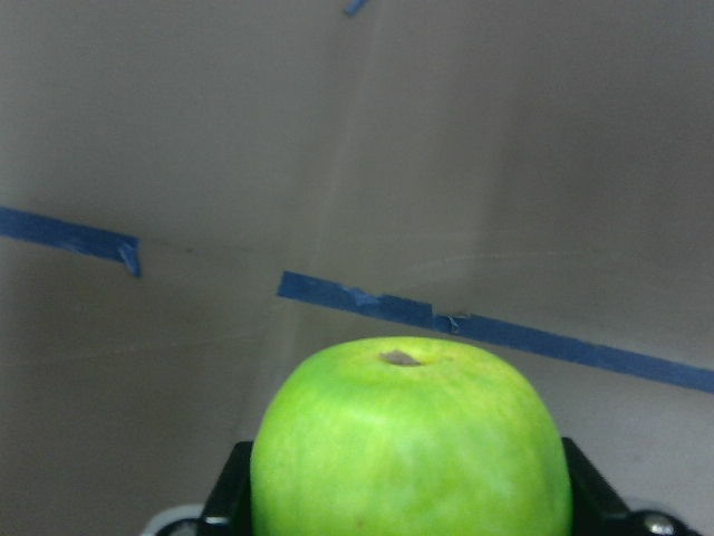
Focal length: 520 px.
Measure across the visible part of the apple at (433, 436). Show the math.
Physical size: about 8.4 cm
Edge pixels: (257, 436), (559, 436)
Size in pixels = 559 - 257 = 302 px
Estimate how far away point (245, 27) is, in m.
0.177
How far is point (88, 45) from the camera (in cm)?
17.1
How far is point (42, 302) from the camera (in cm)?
18.0
